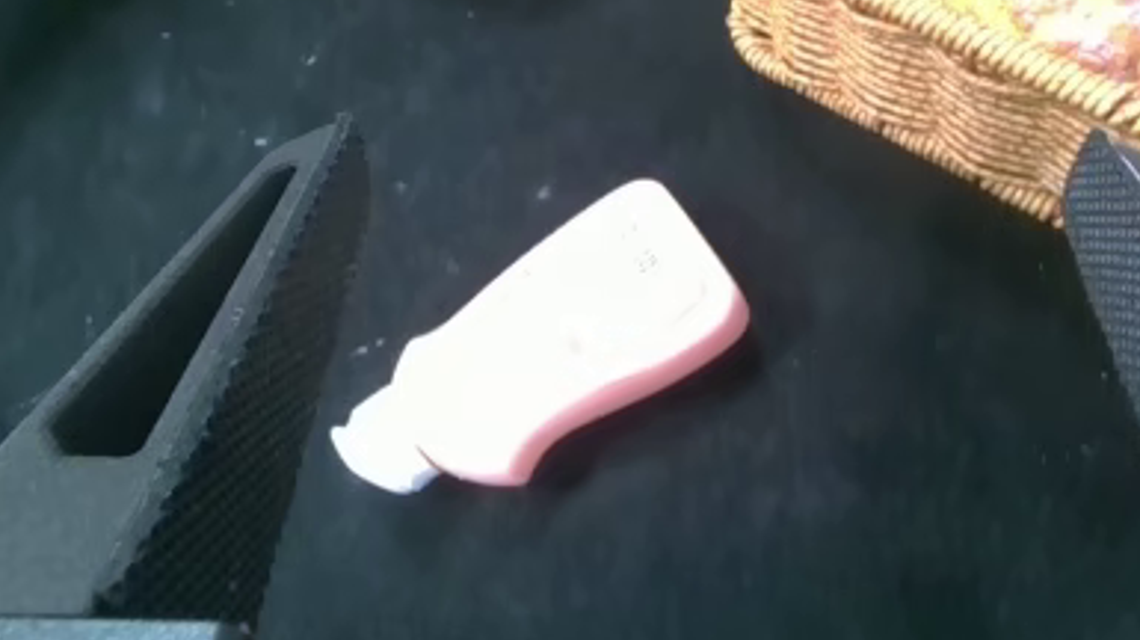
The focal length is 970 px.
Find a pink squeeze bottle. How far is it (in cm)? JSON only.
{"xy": [549, 374], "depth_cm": 25.2}
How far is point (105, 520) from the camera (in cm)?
7.3
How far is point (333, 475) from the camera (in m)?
0.28
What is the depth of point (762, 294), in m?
0.27
